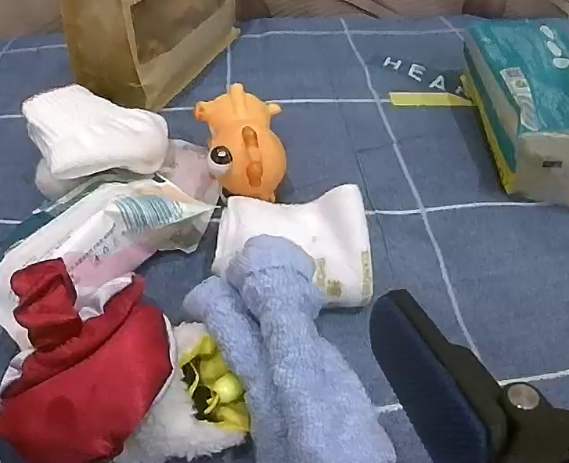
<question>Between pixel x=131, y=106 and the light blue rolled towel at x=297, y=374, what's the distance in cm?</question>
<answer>27</answer>
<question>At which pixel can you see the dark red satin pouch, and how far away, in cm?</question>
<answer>x=85, y=382, 15 cm</answer>
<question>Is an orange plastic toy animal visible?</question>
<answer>Yes.</answer>
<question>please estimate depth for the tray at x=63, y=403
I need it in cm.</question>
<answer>Not found.</answer>
